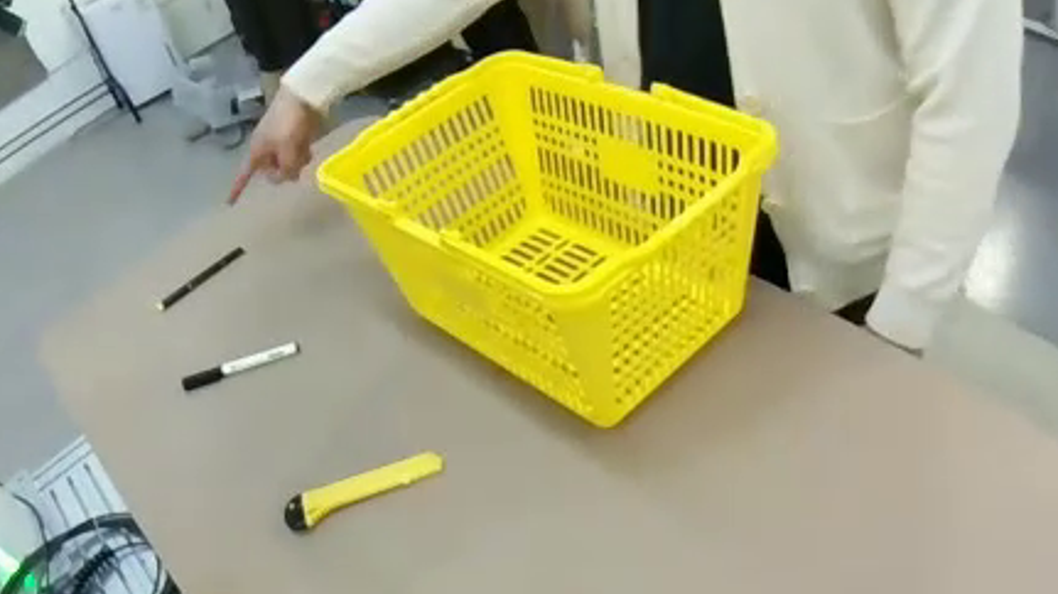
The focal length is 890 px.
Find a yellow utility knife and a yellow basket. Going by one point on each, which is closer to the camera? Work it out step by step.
Yellow utility knife: at (312, 506), depth ≈ 76.6 cm
Yellow basket: at (563, 214), depth ≈ 92.8 cm
Comparison: 76.6 < 92.8
Answer: yellow utility knife
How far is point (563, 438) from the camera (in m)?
0.754
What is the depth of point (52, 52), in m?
3.885
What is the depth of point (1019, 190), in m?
2.076
